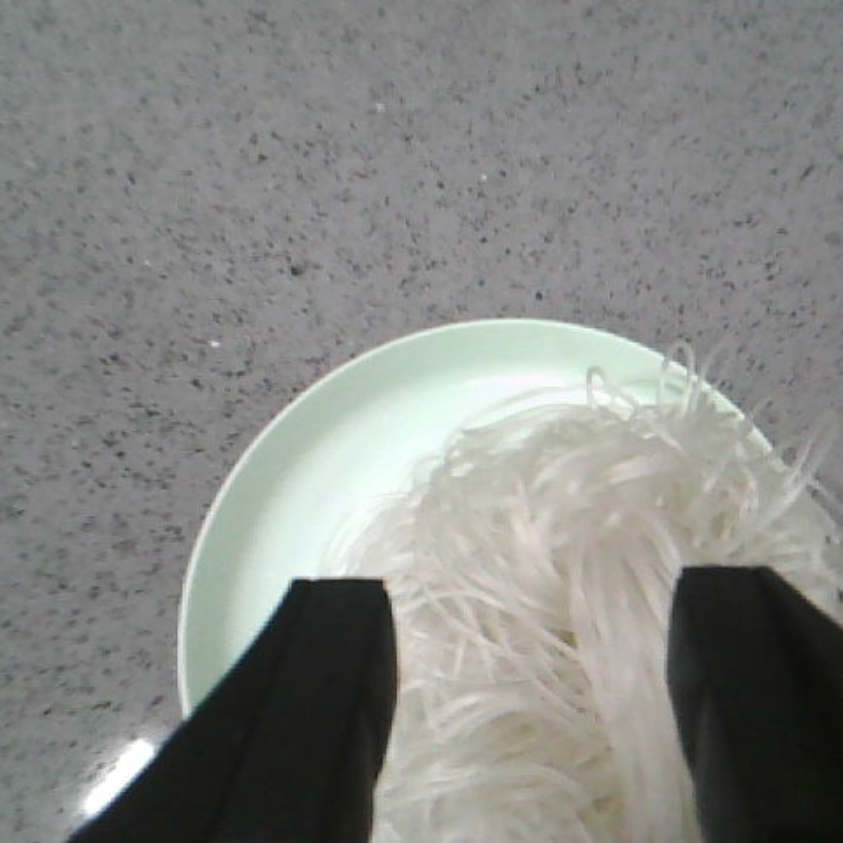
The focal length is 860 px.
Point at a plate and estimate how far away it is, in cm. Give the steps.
Pixel: (346, 446)
Edges: (183, 594), (579, 326)
Size in pixels = sqrt((579 - 183)**2 + (594 - 326)**2) = 478 px
Actual size ~ 14.2 cm
Depth = focal length * actual size / size in pixels = 860 * 14.2 / 478 = 25.5 cm
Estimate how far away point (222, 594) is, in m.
0.249
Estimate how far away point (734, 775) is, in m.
0.075
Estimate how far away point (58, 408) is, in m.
0.295
